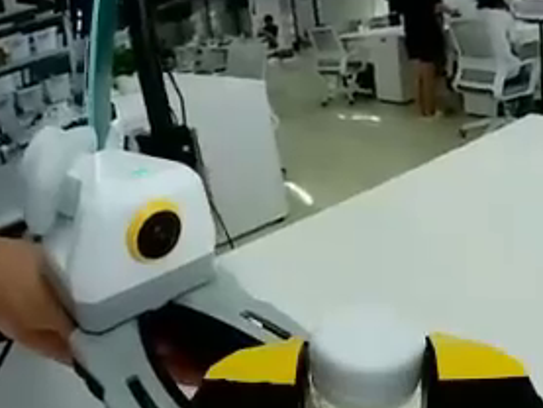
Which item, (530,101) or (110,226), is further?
(530,101)

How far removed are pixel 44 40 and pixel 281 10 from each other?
301.3cm

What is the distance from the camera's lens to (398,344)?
10.2cm

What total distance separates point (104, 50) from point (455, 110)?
364.7 centimetres

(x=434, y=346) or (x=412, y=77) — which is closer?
(x=434, y=346)

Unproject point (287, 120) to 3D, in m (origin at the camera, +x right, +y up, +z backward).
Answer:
(0.157, 0.871, -4.289)

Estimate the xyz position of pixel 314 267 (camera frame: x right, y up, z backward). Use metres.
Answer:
(0.048, -0.074, -0.476)

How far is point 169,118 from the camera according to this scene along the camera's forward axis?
56.6 cm

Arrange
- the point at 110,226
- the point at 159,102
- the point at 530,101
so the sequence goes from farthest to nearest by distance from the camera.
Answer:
the point at 530,101 > the point at 159,102 > the point at 110,226

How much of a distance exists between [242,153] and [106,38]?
163.9 centimetres

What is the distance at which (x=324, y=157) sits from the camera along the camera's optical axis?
307.7 centimetres

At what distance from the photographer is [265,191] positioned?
7.143ft

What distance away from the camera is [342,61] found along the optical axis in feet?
14.397

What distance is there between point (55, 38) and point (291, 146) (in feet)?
9.596

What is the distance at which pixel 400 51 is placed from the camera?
12.609ft

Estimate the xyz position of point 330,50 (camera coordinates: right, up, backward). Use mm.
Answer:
(642, 1762, -4486)

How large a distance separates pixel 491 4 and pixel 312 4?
2.894 m

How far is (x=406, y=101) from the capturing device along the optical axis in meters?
4.039

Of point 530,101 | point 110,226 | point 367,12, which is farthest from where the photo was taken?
point 367,12

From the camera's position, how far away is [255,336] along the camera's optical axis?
185mm

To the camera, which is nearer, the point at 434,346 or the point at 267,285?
the point at 434,346

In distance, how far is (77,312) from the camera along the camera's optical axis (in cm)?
15.5

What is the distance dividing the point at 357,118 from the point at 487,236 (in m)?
3.571
